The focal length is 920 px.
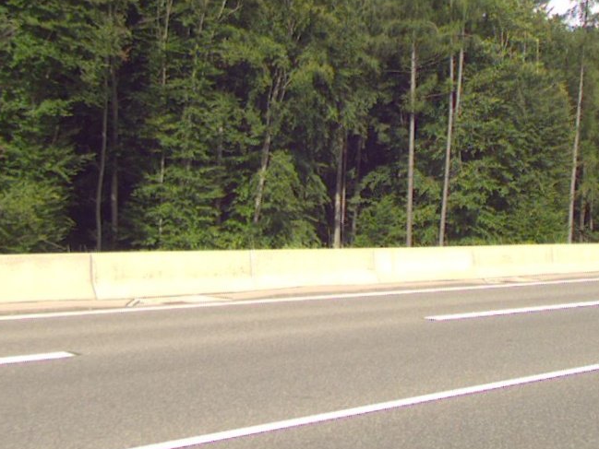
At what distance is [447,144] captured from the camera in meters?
64.9

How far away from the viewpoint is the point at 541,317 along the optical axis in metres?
13.8

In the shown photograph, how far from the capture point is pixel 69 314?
13.4 m

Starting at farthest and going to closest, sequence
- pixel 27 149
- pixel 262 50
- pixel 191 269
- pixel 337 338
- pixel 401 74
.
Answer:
pixel 401 74 > pixel 262 50 > pixel 27 149 > pixel 191 269 > pixel 337 338

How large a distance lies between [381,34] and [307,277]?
42908 mm

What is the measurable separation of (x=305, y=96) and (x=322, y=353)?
40483 mm

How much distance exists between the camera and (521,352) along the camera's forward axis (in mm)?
10222

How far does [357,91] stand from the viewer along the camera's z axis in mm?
59701

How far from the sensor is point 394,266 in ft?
67.4

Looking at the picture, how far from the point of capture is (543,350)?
10281mm

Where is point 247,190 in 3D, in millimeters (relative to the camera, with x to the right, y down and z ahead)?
(-3128, -1961, 55019)

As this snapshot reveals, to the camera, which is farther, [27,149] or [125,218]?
[125,218]

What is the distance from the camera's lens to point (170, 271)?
16536mm

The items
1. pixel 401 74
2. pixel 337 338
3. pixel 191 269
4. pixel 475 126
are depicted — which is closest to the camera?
pixel 337 338

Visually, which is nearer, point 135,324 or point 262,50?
point 135,324

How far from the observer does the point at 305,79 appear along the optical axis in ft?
164

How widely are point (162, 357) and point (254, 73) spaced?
46.0m

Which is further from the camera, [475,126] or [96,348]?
[475,126]

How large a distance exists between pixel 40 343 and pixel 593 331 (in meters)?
7.05

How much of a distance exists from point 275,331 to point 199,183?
3877cm

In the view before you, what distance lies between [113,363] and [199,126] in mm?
42131

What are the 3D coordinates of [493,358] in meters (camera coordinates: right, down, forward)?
(2.05, 1.36, 9.80)

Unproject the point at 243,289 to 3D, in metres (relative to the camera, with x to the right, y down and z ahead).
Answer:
(-1.07, 1.19, 17.25)
